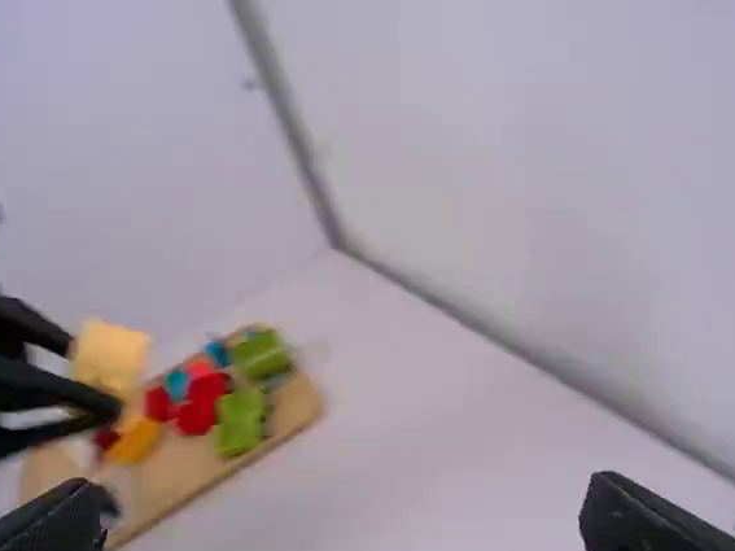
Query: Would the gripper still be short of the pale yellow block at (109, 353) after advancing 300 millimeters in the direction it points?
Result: no
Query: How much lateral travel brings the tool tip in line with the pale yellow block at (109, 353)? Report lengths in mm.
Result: 116 to the left
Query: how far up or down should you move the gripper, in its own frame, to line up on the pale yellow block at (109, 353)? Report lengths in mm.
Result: 53 down
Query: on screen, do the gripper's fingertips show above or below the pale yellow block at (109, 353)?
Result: below
